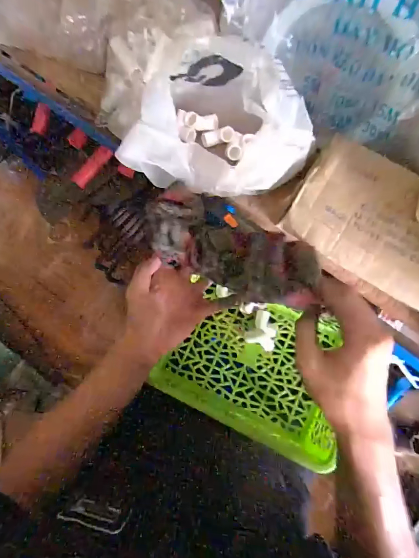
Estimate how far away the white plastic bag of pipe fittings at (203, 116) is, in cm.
39.8
